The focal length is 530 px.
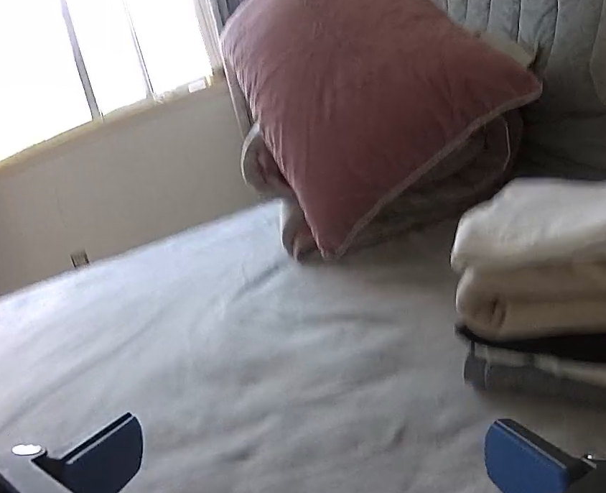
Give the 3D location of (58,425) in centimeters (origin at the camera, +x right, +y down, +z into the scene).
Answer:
(-32.3, 22.9, 62.0)

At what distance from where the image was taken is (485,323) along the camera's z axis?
0.397 m

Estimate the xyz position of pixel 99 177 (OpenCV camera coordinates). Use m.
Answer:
(-0.999, -0.353, 2.488)

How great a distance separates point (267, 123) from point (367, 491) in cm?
64.7

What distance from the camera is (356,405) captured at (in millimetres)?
491

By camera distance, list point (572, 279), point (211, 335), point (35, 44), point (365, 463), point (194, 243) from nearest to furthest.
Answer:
point (572, 279) → point (365, 463) → point (211, 335) → point (194, 243) → point (35, 44)

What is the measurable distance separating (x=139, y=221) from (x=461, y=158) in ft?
6.469

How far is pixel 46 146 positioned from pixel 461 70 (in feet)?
7.604

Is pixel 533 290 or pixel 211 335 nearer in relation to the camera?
pixel 533 290

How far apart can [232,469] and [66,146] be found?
237.8cm

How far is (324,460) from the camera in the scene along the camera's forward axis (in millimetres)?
427

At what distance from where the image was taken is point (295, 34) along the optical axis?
2.811 ft

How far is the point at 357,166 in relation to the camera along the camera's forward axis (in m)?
0.761

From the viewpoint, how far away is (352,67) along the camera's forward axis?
29.86 inches

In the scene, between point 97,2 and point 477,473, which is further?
point 97,2

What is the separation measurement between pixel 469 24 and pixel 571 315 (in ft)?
3.320

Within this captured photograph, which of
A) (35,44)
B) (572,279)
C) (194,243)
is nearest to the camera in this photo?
(572,279)

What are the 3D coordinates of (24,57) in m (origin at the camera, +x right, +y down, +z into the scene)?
(-1.448, -1.013, 2.395)

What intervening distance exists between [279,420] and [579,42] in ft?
2.278

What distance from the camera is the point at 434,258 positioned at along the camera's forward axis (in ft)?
2.551

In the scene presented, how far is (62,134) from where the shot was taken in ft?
8.042

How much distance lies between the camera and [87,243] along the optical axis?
254.8 cm

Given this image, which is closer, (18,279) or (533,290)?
(533,290)
